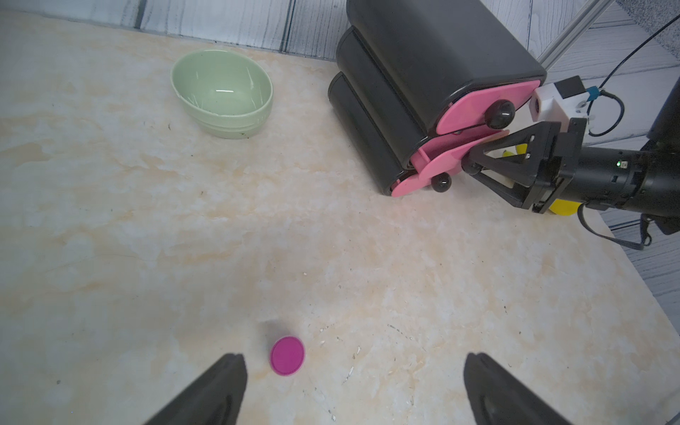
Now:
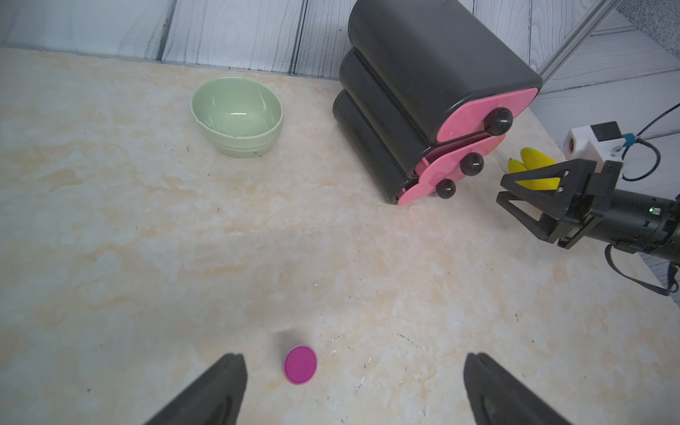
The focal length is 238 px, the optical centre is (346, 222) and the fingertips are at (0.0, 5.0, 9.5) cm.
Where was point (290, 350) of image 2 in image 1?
[277, 340]
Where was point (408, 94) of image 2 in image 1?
[407, 79]
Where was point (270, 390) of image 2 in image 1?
[256, 381]
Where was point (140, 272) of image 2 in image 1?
[115, 257]
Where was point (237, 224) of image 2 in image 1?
[222, 208]
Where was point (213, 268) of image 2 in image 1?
[195, 255]
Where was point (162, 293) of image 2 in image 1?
[140, 280]
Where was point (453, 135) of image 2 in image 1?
[453, 127]
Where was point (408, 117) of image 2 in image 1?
[406, 104]
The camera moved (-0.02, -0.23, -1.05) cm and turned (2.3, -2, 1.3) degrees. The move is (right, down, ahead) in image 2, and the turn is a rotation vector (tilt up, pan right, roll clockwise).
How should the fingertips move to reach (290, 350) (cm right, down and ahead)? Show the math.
Same point in image 1: (277, 340)
Lens distortion: small
Without the rotation = (277, 340) rotated by (-2.3, 2, -1.3) degrees = (287, 352)
Shift in x = 287 - 290 = -3 px, too small to triangulate
Depth by eye ≈ 25.5 cm
Right of the camera ≈ -6.0 cm
Down from the camera ≈ 12.8 cm
From the fingertips = (right, down, depth) - fingertips = (-6.0, 12.8, 25.5) - (0.0, 5.0, 9.5) = (-6.0, 7.8, 16.0) cm
Is that point where the fingertips would close? no
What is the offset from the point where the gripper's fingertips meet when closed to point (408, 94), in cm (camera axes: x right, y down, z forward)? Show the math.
Same point in image 1: (407, 79)
Lens distortion: small
Without the rotation = (407, 79) rotated by (-2.3, 2, -1.3) degrees = (411, 89)
Shift in y = 89 - 94 = -5 px, too small to triangulate
Depth by eye ≈ 27.0 cm
Right of the camera ≈ 7.0 cm
Down from the camera ≈ -13.7 cm
From the fingertips = (right, down, depth) - fingertips = (7.0, -13.7, 27.0) - (0.0, 5.0, 9.5) = (7.0, -18.7, 17.5) cm
Is that point where the fingertips would close? no
